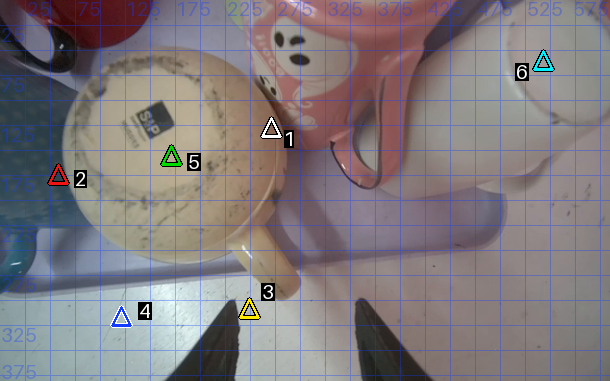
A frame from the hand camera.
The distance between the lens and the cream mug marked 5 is 3.2 inches.
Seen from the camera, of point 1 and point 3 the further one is point 3.
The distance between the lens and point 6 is 3.2 inches.
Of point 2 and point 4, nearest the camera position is point 2.
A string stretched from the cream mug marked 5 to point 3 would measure 4.8 inches.
